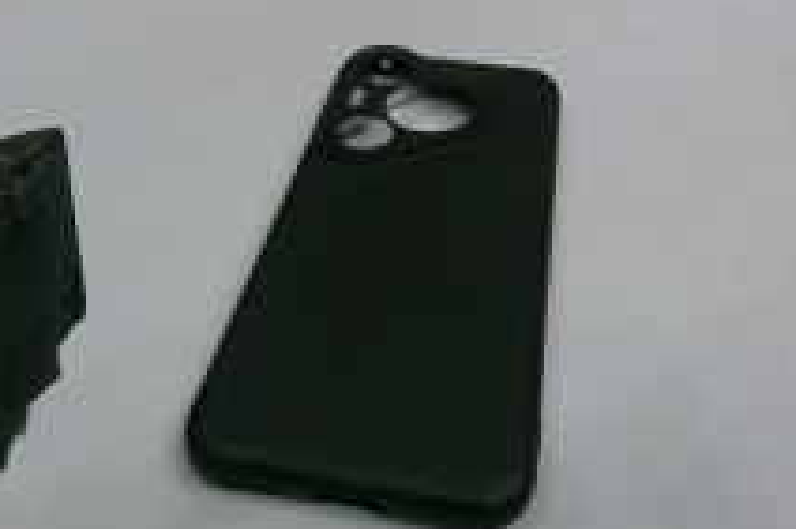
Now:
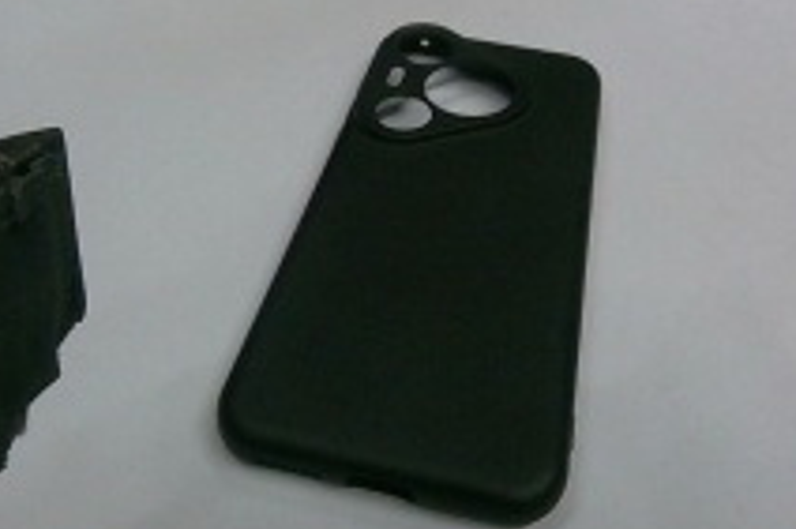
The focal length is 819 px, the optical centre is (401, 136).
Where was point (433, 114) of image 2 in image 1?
[395, 132]
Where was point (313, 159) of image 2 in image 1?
[278, 182]
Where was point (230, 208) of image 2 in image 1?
[196, 234]
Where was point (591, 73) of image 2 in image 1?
[550, 85]
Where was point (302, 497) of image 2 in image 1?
[272, 516]
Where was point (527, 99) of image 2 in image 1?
[487, 113]
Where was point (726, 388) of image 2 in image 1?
[692, 385]
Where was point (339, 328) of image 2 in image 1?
[305, 345]
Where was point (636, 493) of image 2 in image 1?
[606, 493]
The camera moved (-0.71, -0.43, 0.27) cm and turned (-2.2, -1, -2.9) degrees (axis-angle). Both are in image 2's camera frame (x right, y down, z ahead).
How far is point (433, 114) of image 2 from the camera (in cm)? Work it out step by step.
Same point in image 1: (395, 132)
Lens distortion: small
With the camera's turn undone = (395, 132) rotated by (2.2, 1, 2.9) degrees = (410, 101)
Disparity in x = 410 - 433 = -23 px
Pixels from centre = 410 - 401 = 9 px
Depth = (focal length * move right - pixels from centre * move ahead) / disparity = (819 * (-0.71) - 9 * 0.27) / (-23) = (-581.49 - 2.43) / (-23) = -583.92 / (-23) = 25.4 cm
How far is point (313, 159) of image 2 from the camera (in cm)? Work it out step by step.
Same point in image 1: (278, 182)
Lens distortion: small
With the camera's turn undone = (278, 182) rotated by (2.2, 1, 2.9) degrees = (291, 145)
Disparity in x = 291 - 313 = -22 px
Pixels from centre = 291 - 401 = -110 px
Depth = (focal length * move right - pixels from centre * move ahead) / disparity = (819 * (-0.71) - (-110) * 0.27) / (-22) = (-581.49 - (-29.7)) / (-22) = -551.79 / (-22) = 25.1 cm
